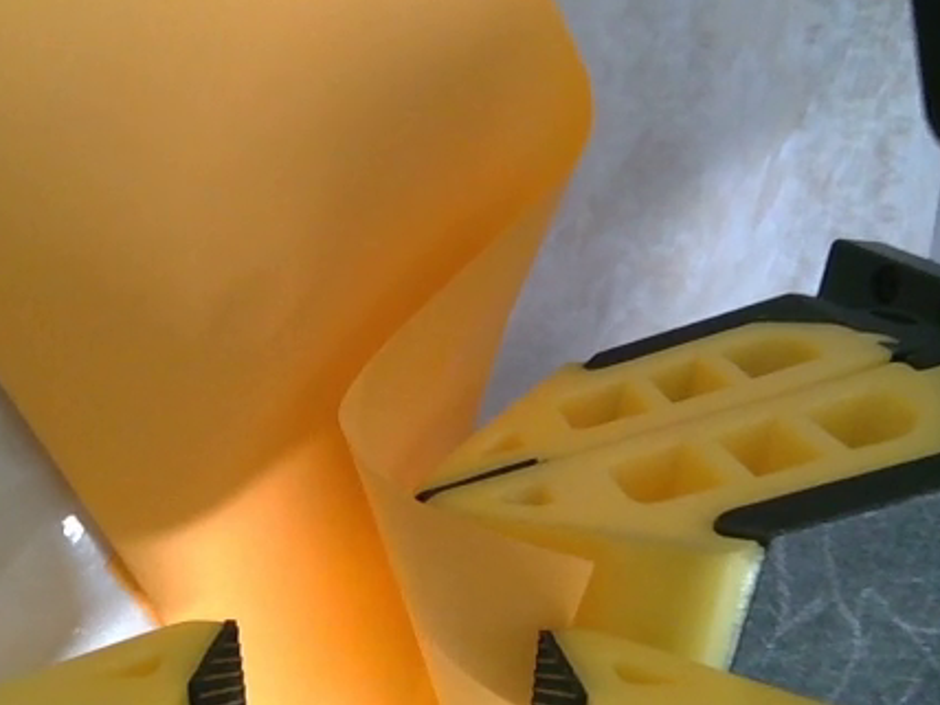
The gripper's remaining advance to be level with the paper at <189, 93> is 3 cm.
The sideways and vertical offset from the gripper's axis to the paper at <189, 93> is 2 cm left and 6 cm up.
